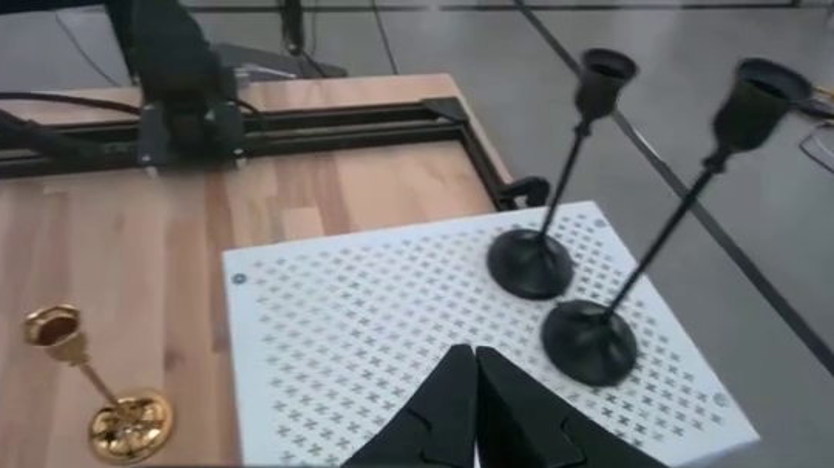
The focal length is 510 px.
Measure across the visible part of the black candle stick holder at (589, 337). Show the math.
True span ≈ 20.7 cm
Edges: (568, 375), (771, 62)
Span in pixels = √((771 − 568)² + (375 − 62)²) = 373 px
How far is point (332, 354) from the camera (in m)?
0.328
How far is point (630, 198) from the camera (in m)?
2.064
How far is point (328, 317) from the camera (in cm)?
34.6
